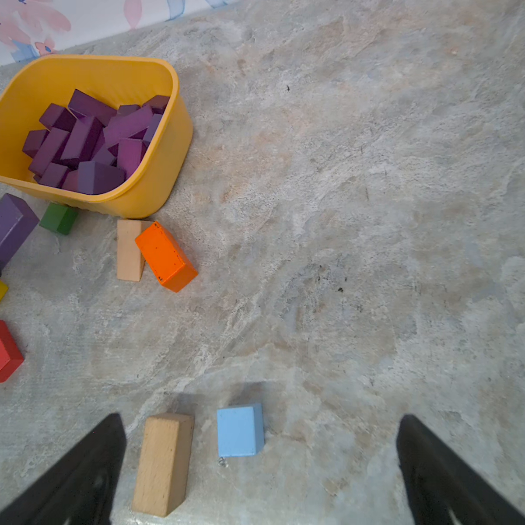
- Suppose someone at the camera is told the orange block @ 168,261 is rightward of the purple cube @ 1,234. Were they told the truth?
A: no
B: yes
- B
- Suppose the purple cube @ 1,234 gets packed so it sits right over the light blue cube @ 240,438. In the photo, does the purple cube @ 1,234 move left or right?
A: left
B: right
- B
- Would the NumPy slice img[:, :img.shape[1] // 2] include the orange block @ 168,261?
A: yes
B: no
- A
